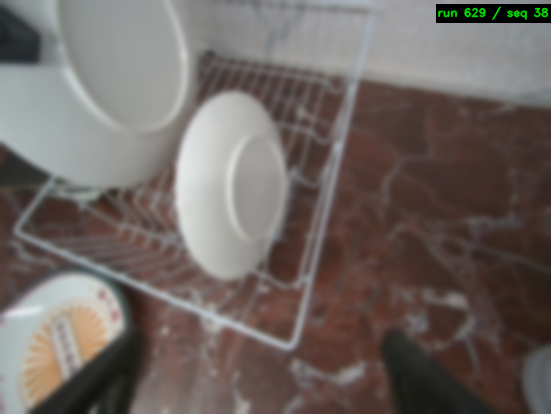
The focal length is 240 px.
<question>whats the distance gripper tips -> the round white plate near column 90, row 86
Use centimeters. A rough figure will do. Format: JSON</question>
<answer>{"answer_cm": 17}</answer>
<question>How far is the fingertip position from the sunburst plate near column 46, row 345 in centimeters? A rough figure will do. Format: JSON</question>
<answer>{"answer_cm": 38}</answer>
